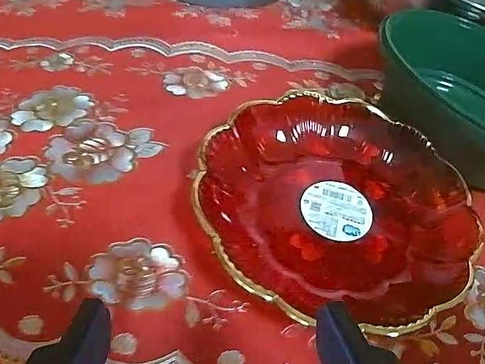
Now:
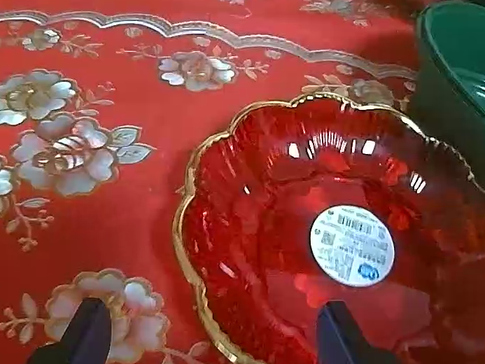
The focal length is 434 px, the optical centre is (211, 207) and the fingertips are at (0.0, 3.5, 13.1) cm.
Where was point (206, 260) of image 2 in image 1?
[220, 225]
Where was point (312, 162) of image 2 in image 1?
[298, 146]
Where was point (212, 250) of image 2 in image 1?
[223, 217]
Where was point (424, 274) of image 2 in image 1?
[398, 230]
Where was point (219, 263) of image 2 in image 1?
[230, 227]
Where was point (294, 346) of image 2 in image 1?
[296, 287]
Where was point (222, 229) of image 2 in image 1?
[230, 201]
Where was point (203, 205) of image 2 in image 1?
[213, 182]
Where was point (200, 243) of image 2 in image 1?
[214, 212]
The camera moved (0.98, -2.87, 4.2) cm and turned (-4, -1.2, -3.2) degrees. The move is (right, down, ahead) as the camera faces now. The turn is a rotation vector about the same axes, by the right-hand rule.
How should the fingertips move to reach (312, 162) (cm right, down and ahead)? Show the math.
Same point in image 1: (298, 146)
Lens distortion: small
With the camera's turn undone = (298, 146) rotated by (4, 1.2, 3.2) degrees = (313, 120)
Disparity in y = 120 - 162 = -42 px
Pixels from centre = 120 - 207 = -87 px
Depth = (focal length * move down - pixels from centre * move ahead) / disparity = (434 * (-2.87) - (-87) * 4.2) / (-42) = (-1245.58 - (-365.4)) / (-42) = -880.18 / (-42) = 21.0 cm
Right of the camera = (x - centre x) * depth / focal length = (312 - 211) * 21.0 / 434 = 4.9 cm
Down from the camera = (y - centre y) * depth / focal length = (162 - 207) * 21.0 / 434 = -2.2 cm
From the fingertips = (right, down, depth) - fingertips = (4.9, -2.2, 21.0) - (0.0, 3.5, 13.1) = (4.9, -5.7, 7.9) cm
Would the fingertips close on that exact spot? no
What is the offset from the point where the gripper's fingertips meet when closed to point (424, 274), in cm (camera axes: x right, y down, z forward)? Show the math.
Same point in image 1: (398, 230)
Lens distortion: noticeable, but triangulation still works here
With the camera's turn undone = (398, 230) rotated by (4, 1.2, 3.2) degrees = (408, 210)
Disparity in y = 210 - 274 = -64 px
Pixels from centre = 210 - 207 = 3 px
Depth = (focal length * move down - pixels from centre * move ahead) / disparity = (434 * (-2.87) - 3 * 4.2) / (-64) = (-1245.58 - 12.6) / (-64) = -1258.18 / (-64) = 19.7 cm
Right of the camera ~ 10.7 cm
Down from the camera ~ 3.3 cm
From the fingertips = (right, down, depth) - fingertips = (10.7, 3.3, 19.7) - (0.0, 3.5, 13.1) = (10.7, -0.2, 6.6) cm
Would the fingertips close on that exact spot? no
